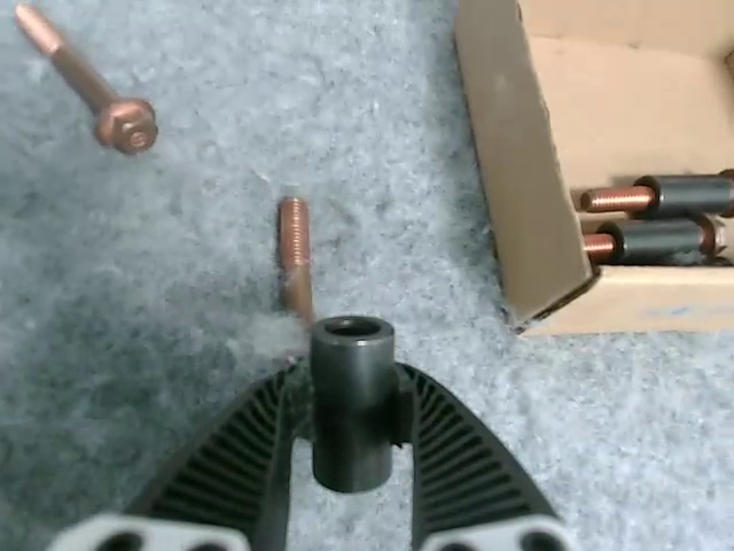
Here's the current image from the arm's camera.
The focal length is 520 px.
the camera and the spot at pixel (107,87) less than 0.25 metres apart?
yes
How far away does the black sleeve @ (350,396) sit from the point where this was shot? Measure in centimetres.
11.2
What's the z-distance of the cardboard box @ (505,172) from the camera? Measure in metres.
0.182
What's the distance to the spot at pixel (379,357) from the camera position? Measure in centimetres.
11.2
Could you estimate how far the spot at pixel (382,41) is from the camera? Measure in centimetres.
22.2
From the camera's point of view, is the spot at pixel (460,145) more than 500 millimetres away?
no
